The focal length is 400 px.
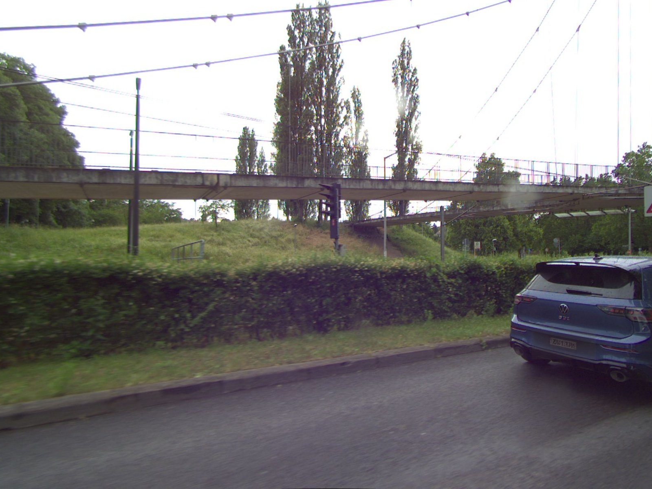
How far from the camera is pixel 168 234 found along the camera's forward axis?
1597 inches

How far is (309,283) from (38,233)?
33132mm

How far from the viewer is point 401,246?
5046 centimetres

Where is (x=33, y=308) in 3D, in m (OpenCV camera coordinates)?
(-3.65, 0.76, 5.06)

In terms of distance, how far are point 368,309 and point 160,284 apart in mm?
3849

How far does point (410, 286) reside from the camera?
842 cm

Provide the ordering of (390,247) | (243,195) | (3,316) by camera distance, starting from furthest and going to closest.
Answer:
(390,247) > (243,195) > (3,316)

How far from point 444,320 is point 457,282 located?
4.74 feet

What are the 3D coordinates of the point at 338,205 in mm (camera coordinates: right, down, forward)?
(413, -1200, 12880)

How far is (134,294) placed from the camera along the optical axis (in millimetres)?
5720

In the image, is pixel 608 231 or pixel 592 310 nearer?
pixel 592 310

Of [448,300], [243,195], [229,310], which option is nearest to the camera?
[229,310]

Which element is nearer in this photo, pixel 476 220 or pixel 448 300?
pixel 448 300

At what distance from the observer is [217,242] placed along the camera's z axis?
4122 centimetres

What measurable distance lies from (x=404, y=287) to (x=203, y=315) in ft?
13.3

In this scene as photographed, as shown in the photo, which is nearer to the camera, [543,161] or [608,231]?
[543,161]

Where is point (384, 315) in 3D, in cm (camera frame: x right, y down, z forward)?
(117, 136, 800)

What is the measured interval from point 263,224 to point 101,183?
36781 millimetres

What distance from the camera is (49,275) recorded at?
5.14m

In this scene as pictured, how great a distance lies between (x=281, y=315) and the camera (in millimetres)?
6915

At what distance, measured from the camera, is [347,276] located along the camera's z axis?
734 centimetres

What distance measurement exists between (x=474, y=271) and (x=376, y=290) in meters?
2.68

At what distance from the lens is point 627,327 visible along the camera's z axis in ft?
11.9
